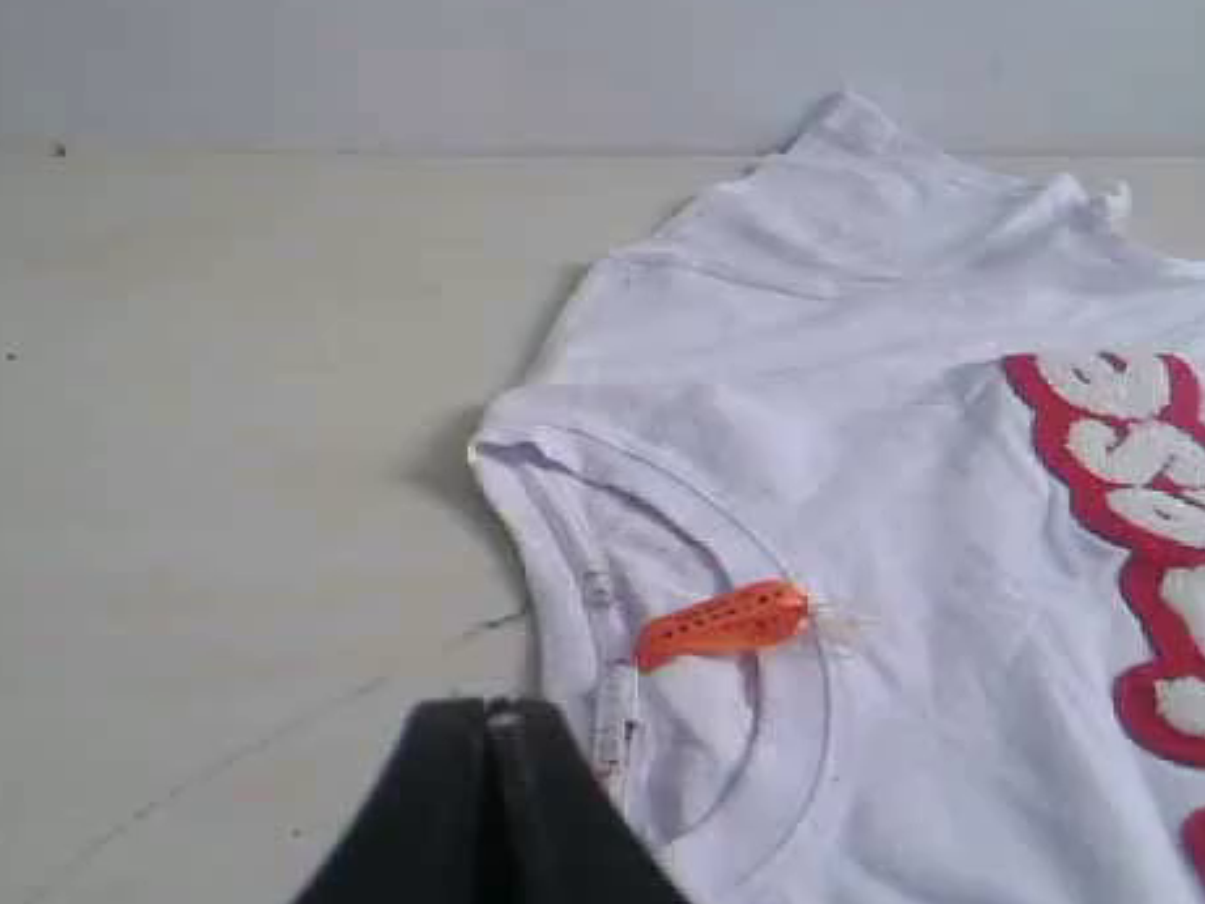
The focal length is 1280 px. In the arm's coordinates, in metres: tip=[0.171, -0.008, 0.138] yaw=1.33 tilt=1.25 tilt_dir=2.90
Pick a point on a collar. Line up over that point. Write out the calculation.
Collar: at (782, 764)
Where the gripper would land: below the image
Error right in the image ≈ 0.078 m
Error up in the image ≈ 0.138 m
Image right, in the arm's axes = (cos(yaw), sin(yaw)) = (cos(1.33), sin(1.33)) = (0.238, 0.971)
Image up, in the arm's axes = (-sin(yaw), cos(yaw)) = (-0.971, 0.238)
Move = error right × image right + error up × image up = 0.078 × (0.238, 0.971) + 0.138 × (-0.971, 0.238) = (-0.115, 0.109) m
Goal = tip + move = (0.171, -0.008) + (-0.115, 0.109) = (0.056, 0.101) m
Distance to move = √((-0.115)² + 0.109²) = 0.158 m
Lined up to begin with (within 0.02 m)? 0.158 ≥ 0.02, so no
